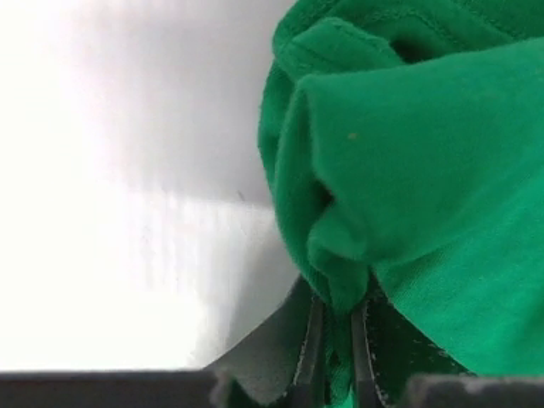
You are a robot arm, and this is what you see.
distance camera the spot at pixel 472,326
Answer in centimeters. 15.9 cm
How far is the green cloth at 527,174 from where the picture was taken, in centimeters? 12.7 cm
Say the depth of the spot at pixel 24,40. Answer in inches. 5.9 in
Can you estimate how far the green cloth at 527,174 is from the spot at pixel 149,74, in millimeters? 102 mm
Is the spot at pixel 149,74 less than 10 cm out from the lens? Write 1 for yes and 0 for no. 0
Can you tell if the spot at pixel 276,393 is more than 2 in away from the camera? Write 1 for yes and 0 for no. 1
